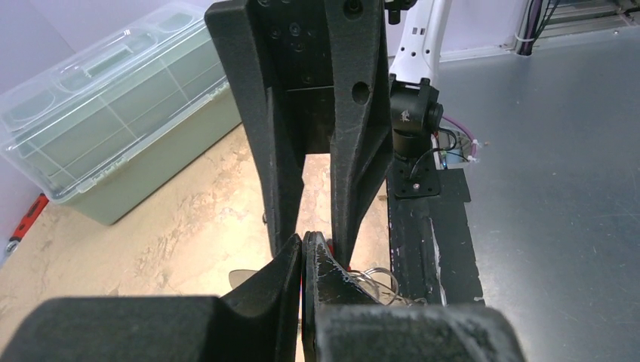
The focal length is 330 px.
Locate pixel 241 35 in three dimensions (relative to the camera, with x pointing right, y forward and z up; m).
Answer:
(-0.036, 0.139, 0.064)

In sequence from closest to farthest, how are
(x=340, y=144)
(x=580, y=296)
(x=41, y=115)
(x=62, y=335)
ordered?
1. (x=62, y=335)
2. (x=340, y=144)
3. (x=580, y=296)
4. (x=41, y=115)

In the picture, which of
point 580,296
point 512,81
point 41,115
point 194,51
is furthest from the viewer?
point 512,81

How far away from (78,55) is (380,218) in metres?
0.60

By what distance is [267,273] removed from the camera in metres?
0.10

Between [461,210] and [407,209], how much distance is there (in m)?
0.08

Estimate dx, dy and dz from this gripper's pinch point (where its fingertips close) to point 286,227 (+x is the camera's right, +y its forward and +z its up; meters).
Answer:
(-0.011, 0.011, 0.003)

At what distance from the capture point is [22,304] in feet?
1.75

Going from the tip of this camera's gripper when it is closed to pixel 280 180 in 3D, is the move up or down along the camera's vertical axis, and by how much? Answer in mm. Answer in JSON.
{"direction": "up", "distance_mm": 26}

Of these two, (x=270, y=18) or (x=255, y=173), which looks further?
(x=255, y=173)

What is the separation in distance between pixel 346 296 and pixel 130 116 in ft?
1.86

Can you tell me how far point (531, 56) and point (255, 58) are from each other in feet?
2.35

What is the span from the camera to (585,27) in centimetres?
66.9

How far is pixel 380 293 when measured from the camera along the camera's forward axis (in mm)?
430

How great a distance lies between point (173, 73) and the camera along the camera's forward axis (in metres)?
0.55

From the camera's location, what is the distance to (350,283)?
0.10m

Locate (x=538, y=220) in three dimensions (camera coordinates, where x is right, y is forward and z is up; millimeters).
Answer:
(297, 448, -51)

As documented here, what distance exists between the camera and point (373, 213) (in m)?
0.51

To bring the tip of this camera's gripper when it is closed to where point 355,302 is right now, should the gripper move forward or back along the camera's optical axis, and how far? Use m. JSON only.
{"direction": "back", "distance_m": 0.069}

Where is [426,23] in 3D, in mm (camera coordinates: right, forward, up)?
(135, 426, 212)

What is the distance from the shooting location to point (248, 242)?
1.716 feet

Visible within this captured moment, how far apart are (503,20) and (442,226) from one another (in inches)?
18.89

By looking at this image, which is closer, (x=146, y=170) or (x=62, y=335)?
(x=62, y=335)

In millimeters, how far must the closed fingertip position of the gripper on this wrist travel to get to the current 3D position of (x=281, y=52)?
89

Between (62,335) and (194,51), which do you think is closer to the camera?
(62,335)

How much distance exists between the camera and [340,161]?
0.473 feet

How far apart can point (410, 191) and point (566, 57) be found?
0.45 m
